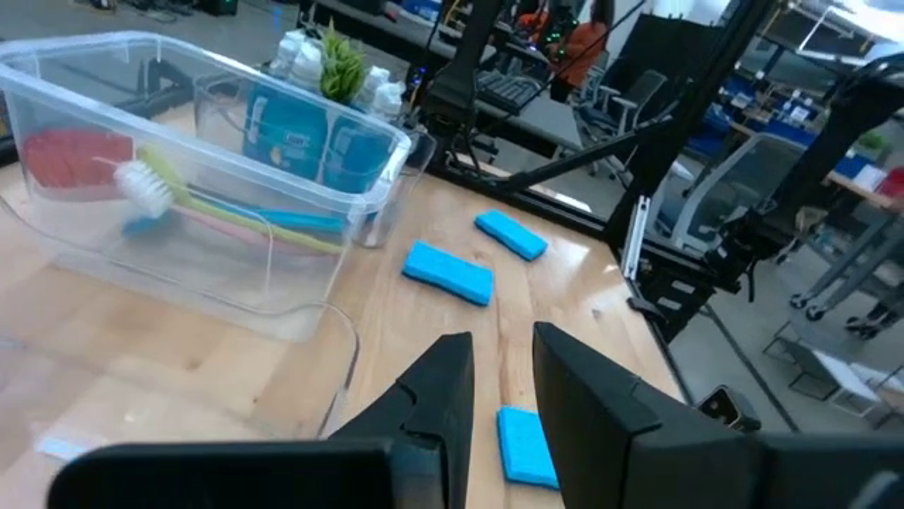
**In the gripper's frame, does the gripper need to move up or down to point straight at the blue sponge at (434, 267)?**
down

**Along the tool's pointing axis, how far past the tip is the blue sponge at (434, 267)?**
approximately 0.392 m

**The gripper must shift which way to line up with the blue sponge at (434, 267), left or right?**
left

